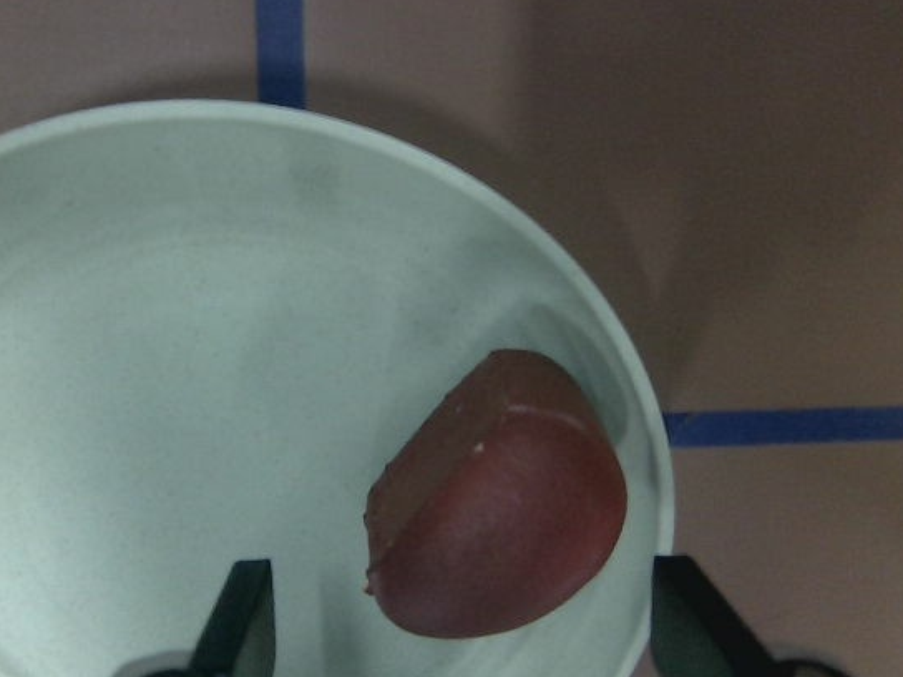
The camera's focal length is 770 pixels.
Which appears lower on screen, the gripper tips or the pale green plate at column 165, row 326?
The gripper tips are lower in the picture.
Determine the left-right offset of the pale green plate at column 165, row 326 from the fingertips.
I'd say 2.6 in left.
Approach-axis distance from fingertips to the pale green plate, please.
About 0.7 in, forward only.
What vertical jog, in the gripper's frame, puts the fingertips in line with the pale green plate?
It's 2.1 in up.
